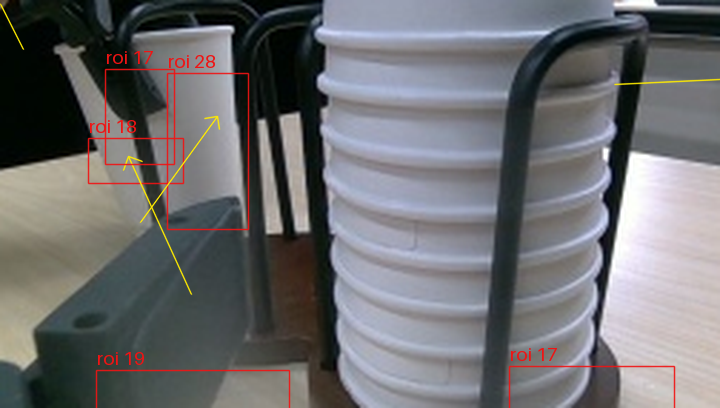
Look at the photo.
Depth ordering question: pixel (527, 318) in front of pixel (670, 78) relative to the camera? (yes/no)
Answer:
Yes.
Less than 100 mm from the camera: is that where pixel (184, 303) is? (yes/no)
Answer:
Yes.
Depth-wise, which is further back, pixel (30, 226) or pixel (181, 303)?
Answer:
Pixel (30, 226).
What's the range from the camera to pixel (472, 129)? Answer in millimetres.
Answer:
About 147 mm.
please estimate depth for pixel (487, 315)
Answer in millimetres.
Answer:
About 161 mm.
